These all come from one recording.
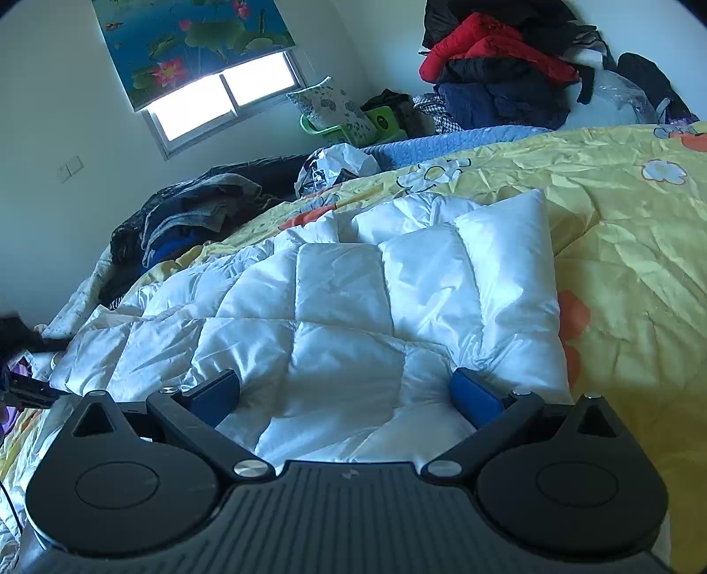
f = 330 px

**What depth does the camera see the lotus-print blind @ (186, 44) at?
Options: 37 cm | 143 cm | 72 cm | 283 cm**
143 cm

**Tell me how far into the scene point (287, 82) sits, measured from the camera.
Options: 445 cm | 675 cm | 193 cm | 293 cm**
193 cm

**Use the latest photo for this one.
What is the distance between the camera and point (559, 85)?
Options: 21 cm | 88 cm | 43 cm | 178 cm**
88 cm

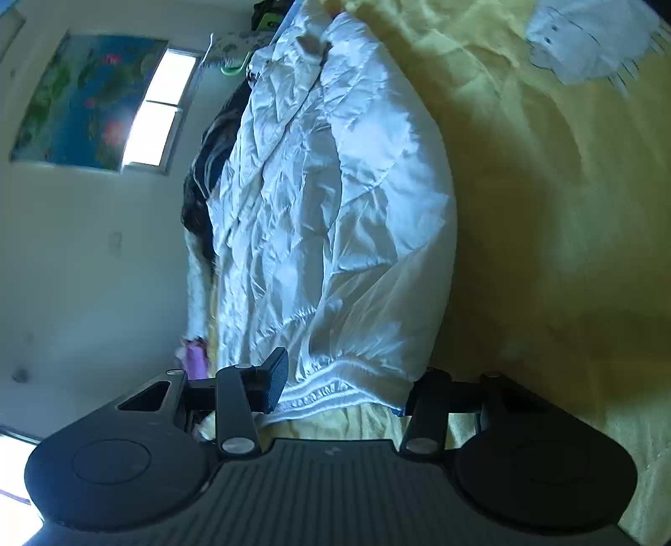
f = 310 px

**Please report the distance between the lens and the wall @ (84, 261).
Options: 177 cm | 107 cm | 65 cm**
177 cm

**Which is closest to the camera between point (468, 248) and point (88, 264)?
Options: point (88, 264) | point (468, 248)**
point (468, 248)

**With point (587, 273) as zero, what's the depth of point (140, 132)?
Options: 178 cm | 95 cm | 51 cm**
178 cm

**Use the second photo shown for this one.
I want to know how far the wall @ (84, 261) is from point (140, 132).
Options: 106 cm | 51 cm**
106 cm

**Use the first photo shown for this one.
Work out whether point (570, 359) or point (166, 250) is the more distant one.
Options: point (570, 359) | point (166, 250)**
point (166, 250)

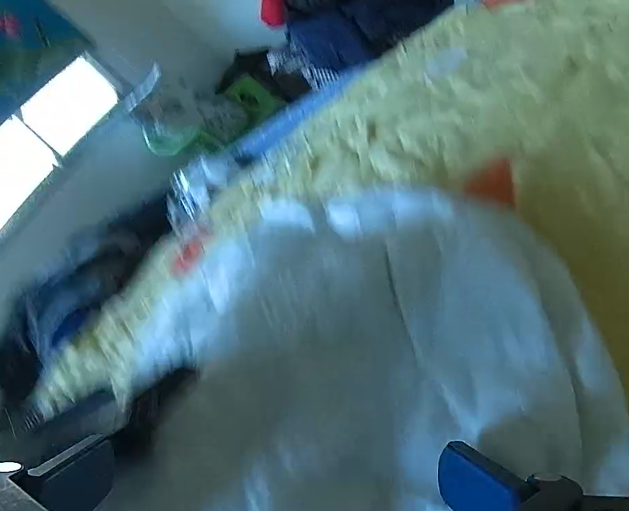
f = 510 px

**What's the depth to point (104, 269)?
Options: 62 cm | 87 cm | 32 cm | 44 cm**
87 cm

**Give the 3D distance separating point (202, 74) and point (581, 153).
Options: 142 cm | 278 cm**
278 cm

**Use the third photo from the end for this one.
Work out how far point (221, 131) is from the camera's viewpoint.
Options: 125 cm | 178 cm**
178 cm

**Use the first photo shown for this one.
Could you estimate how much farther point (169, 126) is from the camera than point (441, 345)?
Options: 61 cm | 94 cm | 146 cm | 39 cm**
146 cm

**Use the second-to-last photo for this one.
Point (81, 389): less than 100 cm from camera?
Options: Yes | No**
No

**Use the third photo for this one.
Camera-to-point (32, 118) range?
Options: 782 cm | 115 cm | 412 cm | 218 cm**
218 cm

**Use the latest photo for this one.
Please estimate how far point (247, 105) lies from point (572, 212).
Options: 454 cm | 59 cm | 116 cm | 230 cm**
230 cm

